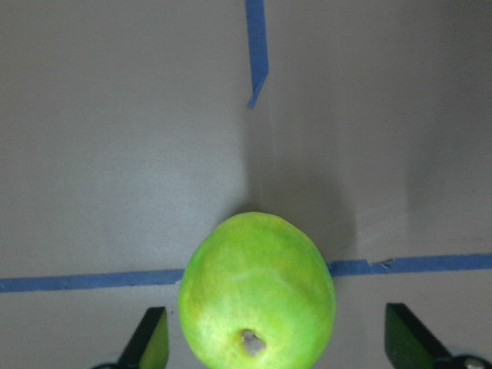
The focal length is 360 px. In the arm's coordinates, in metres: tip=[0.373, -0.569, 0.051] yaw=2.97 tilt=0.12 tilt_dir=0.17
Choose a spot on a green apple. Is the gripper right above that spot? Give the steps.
Green apple: at (257, 303)
Where the gripper would land: (274, 315)
Gap right in the picture ≈ -0.007 m
Gap up in the picture ≈ 0.008 m
Picture right, in the arm's axes = (cos(yaw), sin(yaw)) = (cos(2.97), sin(2.97)) = (-0.985, 0.171)
Picture up, in the arm's axes = (-sin(yaw), cos(yaw)) = (-0.171, -0.985)
Move = gap right × picture right + gap up × picture up = -0.007 × (-0.985, 0.171) + 0.008 × (-0.171, -0.985) = (0.006, -0.009) m
New position = tip + move = (0.373, -0.569) + (0.006, -0.009) = (0.379, -0.578) m
Distance to move = √(0.006² + (-0.009)²) = 0.011 m
Lined up (within 0.02 m)? 0.011 < 0.02, so yes
